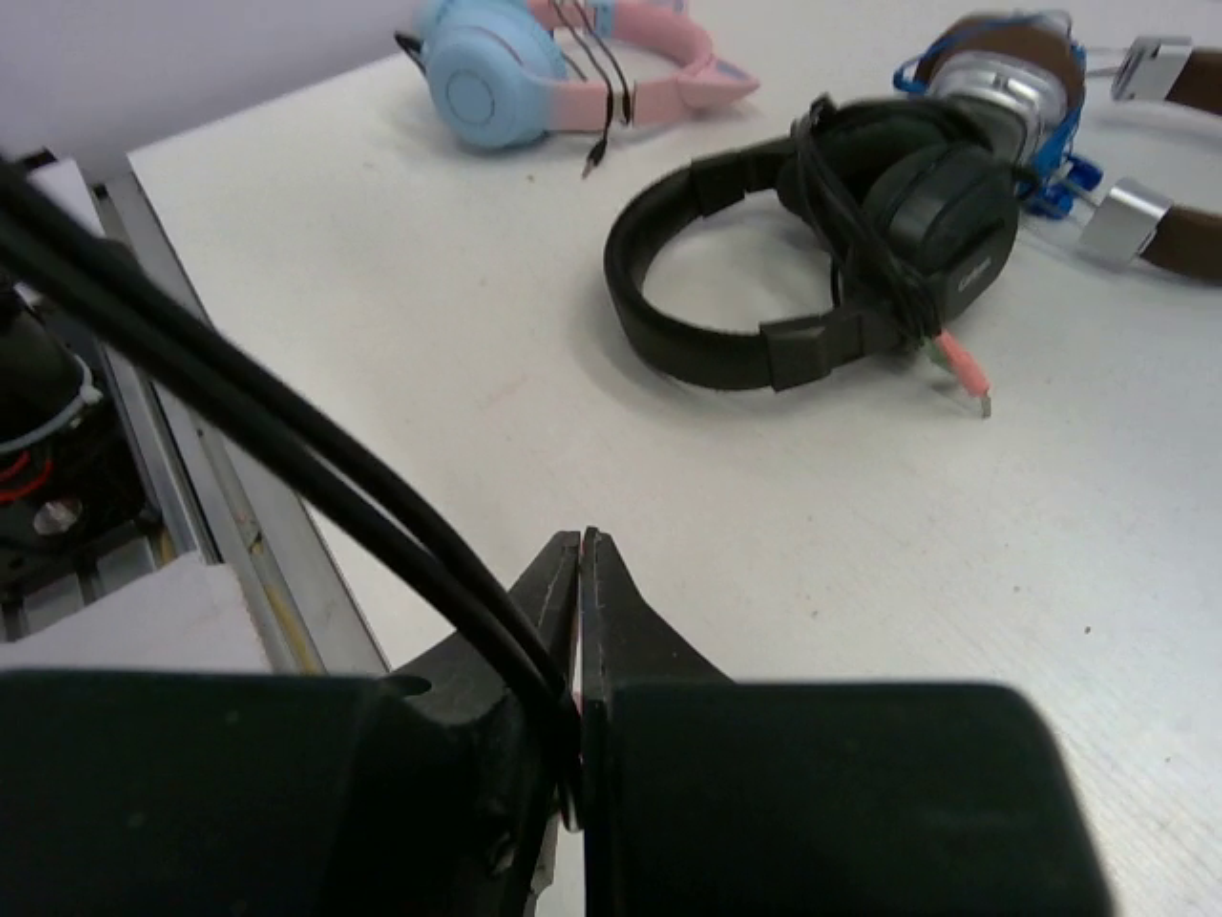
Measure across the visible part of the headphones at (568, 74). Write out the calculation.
Actual span ~ 20.1 cm
Endpoints: (424, 74), (745, 74)
Span in the image = 745 - 424 = 321 px
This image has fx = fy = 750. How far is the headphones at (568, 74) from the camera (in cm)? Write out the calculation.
Distance from the camera = focal length * actual span / span in the image = 750 * 20.1 / 321 = 47.0 cm
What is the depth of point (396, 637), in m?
0.278
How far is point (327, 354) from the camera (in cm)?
38.5
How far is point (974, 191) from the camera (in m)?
0.299
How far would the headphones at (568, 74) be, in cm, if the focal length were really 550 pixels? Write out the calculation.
Distance from the camera = focal length * actual span / span in the image = 550 * 20.1 / 321 = 34.4 cm
